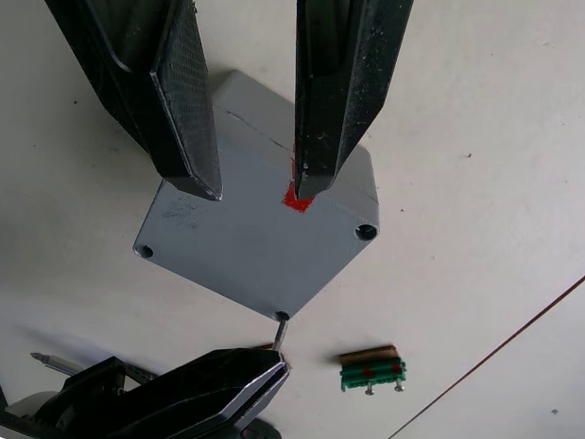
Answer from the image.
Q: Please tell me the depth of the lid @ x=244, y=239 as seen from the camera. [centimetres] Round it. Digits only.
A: 15
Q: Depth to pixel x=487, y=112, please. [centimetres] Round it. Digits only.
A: 16
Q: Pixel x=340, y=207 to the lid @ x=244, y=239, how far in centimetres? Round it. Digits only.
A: 4
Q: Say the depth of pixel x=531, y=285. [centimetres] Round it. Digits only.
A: 22
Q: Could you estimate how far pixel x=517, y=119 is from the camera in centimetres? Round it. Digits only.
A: 16
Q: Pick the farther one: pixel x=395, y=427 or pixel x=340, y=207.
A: pixel x=395, y=427
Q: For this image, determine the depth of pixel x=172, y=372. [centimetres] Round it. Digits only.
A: 14
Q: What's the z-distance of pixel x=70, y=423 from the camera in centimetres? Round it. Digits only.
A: 13
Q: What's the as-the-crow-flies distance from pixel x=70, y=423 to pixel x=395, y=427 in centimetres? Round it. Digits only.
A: 30
